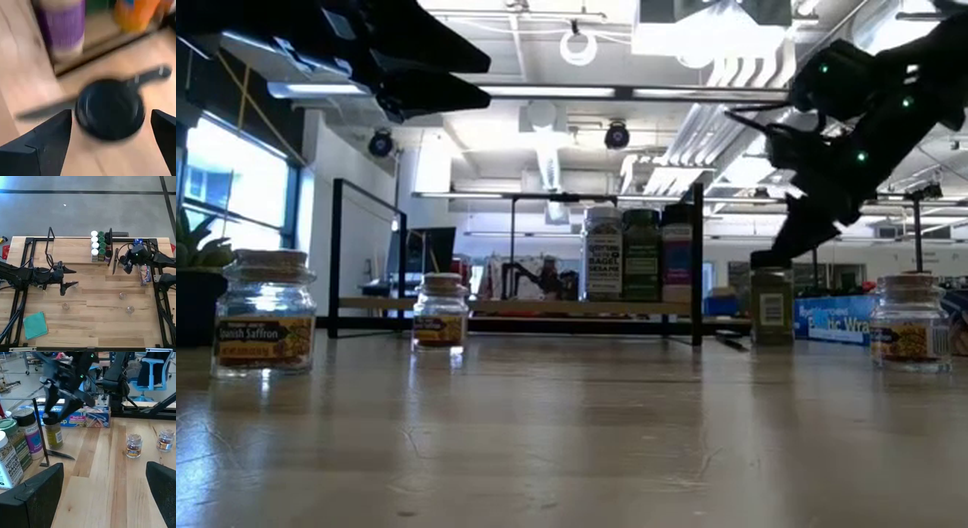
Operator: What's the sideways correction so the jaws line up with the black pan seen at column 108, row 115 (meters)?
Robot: left: 0.003 metres
